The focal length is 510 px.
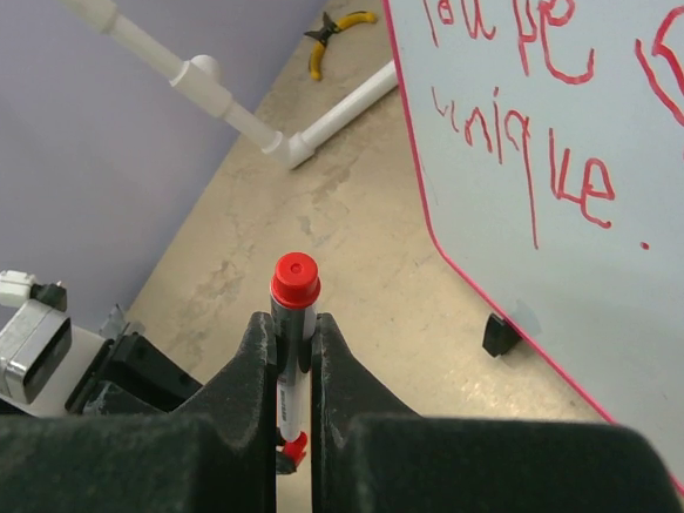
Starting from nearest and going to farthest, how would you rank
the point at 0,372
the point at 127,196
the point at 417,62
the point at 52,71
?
1. the point at 0,372
2. the point at 417,62
3. the point at 52,71
4. the point at 127,196

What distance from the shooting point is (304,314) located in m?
0.12

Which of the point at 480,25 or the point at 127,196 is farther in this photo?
the point at 127,196

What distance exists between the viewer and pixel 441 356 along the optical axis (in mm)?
403

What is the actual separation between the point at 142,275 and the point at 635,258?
0.75 m

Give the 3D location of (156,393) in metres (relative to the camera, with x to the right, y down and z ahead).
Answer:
(-0.113, 0.083, 0.300)

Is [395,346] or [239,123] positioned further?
[239,123]

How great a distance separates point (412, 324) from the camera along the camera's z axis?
1.423 feet

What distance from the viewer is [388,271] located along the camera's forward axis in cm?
47.8

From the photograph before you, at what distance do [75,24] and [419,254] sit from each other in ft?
1.86

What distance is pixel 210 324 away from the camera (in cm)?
62.5

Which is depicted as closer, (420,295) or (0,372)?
(0,372)

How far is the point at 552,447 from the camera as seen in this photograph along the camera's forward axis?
0.111ft

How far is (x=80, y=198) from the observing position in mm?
727

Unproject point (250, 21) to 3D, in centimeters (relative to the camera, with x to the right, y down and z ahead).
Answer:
(-14.5, -37.0, 80.1)

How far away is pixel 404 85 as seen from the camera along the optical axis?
1.111 feet

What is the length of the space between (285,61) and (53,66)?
358 millimetres

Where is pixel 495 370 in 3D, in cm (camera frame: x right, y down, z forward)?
(10.9, 8.1, 37.0)

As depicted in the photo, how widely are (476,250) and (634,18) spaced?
0.20 meters

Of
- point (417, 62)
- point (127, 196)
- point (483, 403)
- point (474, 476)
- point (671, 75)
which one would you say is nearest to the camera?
point (474, 476)

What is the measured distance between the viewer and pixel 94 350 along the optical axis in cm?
29.9

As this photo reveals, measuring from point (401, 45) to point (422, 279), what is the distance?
203 mm

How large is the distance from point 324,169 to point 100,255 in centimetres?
39.7
